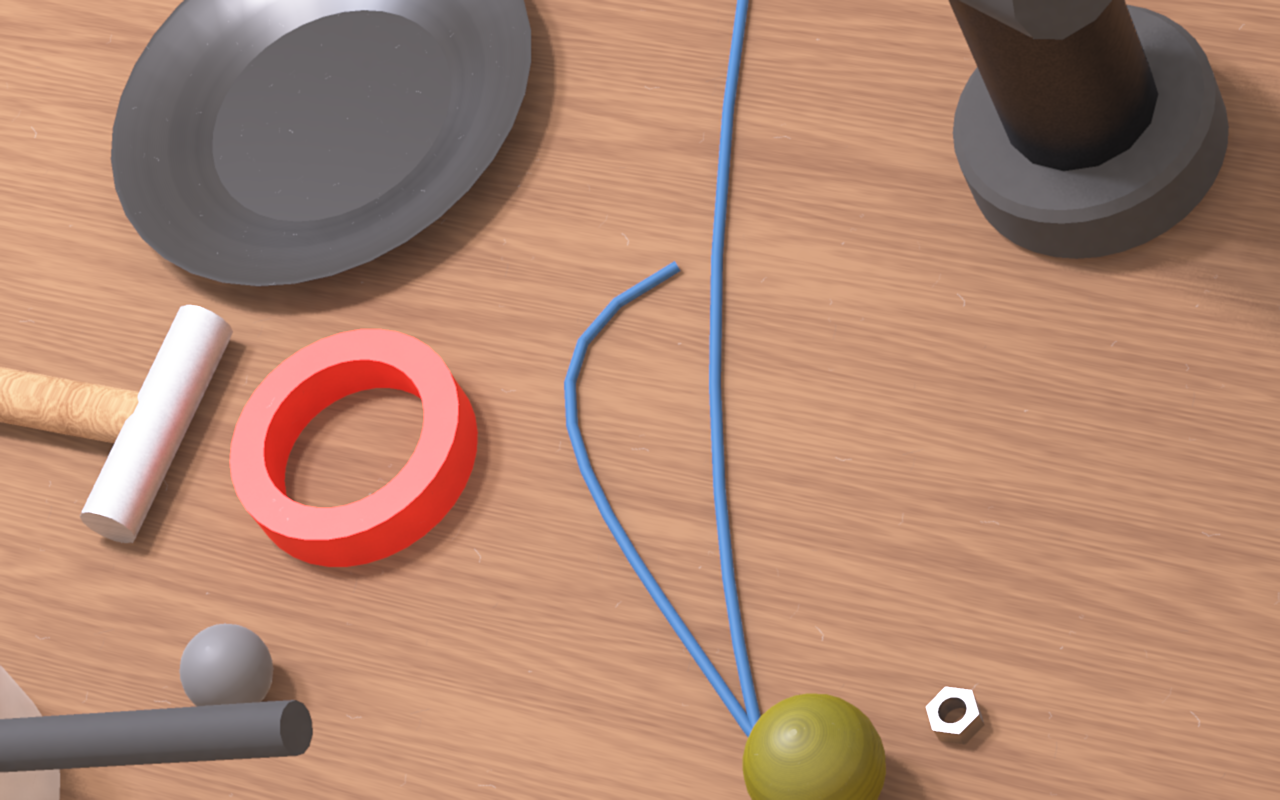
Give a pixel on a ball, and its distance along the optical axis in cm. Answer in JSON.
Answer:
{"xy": [226, 666], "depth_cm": 170.1}

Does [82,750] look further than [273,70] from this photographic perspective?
No

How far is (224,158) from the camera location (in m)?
1.90

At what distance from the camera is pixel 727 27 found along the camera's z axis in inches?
72.71

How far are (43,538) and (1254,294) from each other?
1.820 feet

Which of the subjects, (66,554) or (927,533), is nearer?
(927,533)

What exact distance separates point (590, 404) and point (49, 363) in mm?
279

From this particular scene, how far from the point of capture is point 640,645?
168.3 cm

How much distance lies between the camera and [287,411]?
5.872ft

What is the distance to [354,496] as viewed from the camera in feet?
5.82

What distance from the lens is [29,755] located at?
64.29 inches

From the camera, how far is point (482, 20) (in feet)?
6.17

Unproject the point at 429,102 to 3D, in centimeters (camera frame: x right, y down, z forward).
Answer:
(-9.8, -13.9, 187.7)

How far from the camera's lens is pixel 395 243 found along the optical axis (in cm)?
181.7

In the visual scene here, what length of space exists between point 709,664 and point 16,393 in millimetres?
376

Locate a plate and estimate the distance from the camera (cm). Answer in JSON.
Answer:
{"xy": [311, 128], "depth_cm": 189.2}

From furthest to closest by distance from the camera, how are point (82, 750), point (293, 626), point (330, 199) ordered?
point (330, 199), point (293, 626), point (82, 750)

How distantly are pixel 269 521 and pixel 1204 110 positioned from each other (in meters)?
0.44

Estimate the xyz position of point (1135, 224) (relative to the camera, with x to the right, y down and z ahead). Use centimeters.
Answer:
(20.8, -7.4, 169.1)
